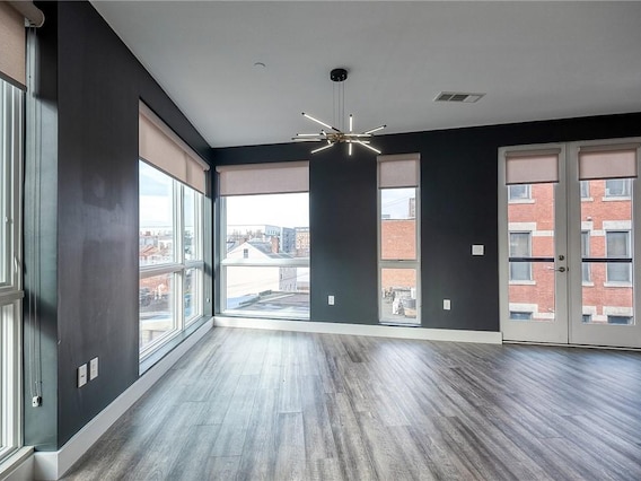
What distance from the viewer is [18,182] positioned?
1.58 metres

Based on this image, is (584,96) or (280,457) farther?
(584,96)

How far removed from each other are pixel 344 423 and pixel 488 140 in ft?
12.6

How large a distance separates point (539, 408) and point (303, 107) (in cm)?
347

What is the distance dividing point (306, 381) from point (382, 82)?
2887 millimetres

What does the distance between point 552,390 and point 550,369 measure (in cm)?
53

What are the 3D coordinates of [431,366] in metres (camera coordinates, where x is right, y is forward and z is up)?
(1.16, 3.18, -1.31)

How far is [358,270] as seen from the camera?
4.33 metres

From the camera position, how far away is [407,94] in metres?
3.13

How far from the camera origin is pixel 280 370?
3.03 m

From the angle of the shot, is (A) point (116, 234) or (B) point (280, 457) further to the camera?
(A) point (116, 234)

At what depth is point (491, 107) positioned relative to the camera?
3.48 m

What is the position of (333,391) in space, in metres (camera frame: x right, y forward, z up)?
(0.11, 2.61, -1.30)

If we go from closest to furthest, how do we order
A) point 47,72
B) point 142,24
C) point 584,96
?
1. point 47,72
2. point 142,24
3. point 584,96

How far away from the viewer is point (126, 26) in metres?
2.10

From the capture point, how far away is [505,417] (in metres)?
2.24

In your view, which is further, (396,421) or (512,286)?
(512,286)

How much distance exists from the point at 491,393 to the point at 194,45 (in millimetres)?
3702

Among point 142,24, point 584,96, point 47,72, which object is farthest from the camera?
point 584,96

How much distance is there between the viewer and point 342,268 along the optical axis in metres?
4.37

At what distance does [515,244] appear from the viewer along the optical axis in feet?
13.1

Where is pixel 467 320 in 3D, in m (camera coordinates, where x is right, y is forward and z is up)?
(1.94, 4.04, -1.05)

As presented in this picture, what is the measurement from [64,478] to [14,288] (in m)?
1.05
